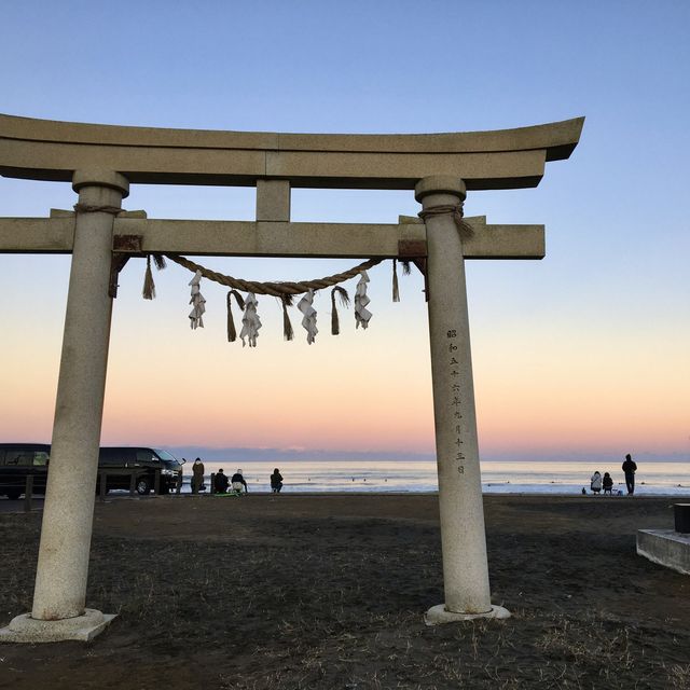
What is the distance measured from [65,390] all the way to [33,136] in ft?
9.63

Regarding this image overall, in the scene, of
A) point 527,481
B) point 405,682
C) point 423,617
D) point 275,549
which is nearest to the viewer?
point 405,682

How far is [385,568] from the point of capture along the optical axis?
995 centimetres

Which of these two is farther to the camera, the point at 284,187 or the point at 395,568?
the point at 395,568

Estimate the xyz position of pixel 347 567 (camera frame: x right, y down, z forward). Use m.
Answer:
(0.04, 3.50, 10.09)

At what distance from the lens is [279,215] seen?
286 inches

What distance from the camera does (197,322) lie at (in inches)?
284

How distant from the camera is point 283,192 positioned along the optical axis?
735 centimetres

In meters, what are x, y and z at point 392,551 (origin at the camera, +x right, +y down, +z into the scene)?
(0.87, 3.74, 11.62)

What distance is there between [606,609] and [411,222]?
497 centimetres

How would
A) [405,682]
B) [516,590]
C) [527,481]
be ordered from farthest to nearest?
[527,481], [516,590], [405,682]

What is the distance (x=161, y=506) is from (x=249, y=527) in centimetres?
655

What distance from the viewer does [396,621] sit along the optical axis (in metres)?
6.73

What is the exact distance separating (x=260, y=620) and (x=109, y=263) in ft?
14.3

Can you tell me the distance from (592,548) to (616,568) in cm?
186

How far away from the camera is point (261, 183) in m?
7.37

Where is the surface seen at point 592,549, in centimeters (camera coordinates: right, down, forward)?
(452, 373, 1172)

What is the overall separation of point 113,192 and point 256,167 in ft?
5.38

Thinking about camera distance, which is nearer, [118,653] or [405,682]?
[405,682]

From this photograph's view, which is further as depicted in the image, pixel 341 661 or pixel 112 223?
pixel 112 223

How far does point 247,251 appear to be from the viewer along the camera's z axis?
7.16 m

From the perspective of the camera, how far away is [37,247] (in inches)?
282

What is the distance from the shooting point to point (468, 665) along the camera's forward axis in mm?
5055
